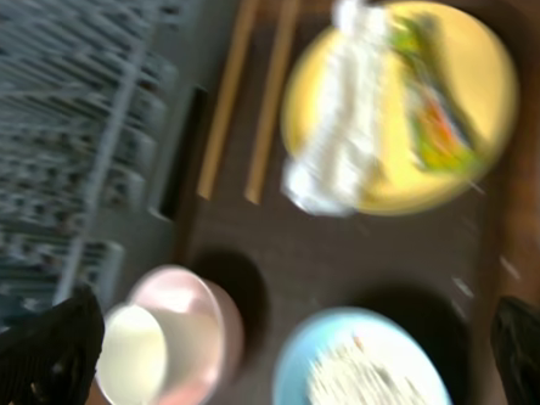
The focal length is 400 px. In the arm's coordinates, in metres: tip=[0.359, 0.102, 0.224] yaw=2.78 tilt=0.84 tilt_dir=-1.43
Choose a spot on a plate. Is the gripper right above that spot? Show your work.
Plate: at (405, 190)
Spot straight below the gripper: (438, 311)
Error right in the image ≈ -0.015 m
Error up in the image ≈ 0.091 m
Image right, in the arm's axes = (cos(yaw), sin(yaw)) = (cos(2.78), sin(2.78)) = (-0.935, 0.354)
Image up, in the arm's axes = (-sin(yaw), cos(yaw)) = (-0.354, -0.935)
Move = error right × image right + error up × image up = -0.015 × (-0.935, 0.354) + 0.091 × (-0.354, -0.935) = (-0.018, -0.090) m
New position = tip + move = (0.359, 0.102) + (-0.018, -0.090) = (0.341, 0.012) m
Length of the move = √((-0.018)² + (-0.090)²) = 0.092 m
Lined up (within 0.02 m)? 0.092 ≥ 0.02, so no
